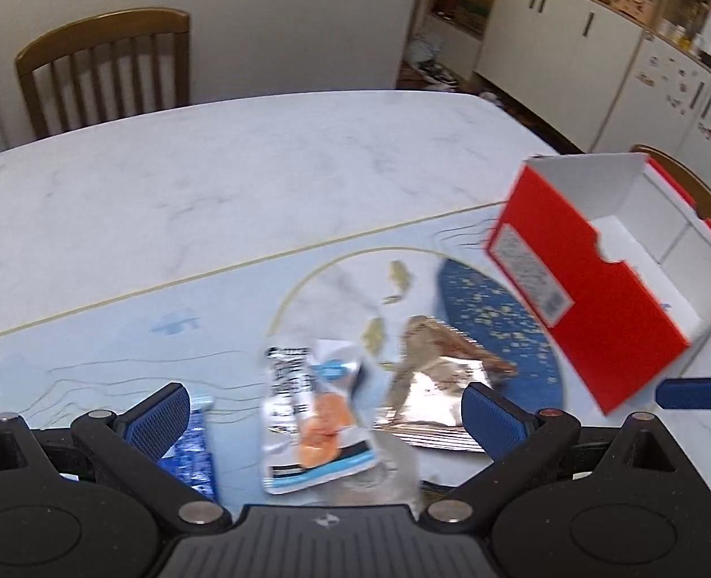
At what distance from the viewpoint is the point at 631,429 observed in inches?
3.29

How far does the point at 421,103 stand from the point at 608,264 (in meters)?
0.451

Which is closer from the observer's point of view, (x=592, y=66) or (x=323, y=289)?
(x=323, y=289)

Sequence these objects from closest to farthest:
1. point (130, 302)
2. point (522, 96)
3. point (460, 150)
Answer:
point (130, 302), point (460, 150), point (522, 96)

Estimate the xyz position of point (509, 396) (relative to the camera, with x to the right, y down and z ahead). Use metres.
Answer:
(0.125, 0.086, 0.318)

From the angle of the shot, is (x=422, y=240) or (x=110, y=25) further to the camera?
(x=110, y=25)

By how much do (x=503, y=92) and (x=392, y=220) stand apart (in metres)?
2.546

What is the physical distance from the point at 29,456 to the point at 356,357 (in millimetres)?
243

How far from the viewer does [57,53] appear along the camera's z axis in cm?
69.8

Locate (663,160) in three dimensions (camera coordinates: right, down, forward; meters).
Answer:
(0.697, -0.281, 0.732)

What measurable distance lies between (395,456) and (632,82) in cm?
220.5

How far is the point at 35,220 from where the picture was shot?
34.1 cm

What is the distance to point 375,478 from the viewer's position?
0.237 meters

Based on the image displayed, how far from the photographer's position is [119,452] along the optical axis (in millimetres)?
74

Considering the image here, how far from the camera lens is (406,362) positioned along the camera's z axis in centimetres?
31.4

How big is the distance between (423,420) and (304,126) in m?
0.404

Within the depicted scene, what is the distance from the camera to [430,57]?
275.3cm

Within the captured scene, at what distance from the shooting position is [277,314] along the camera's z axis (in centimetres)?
33.1

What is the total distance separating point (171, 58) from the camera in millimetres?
927

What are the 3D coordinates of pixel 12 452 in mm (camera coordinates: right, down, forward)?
(-80, 40, 70)

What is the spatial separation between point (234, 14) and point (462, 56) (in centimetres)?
211.6

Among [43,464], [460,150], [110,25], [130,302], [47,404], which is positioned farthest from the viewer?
[110,25]

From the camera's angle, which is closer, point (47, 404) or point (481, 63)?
point (47, 404)
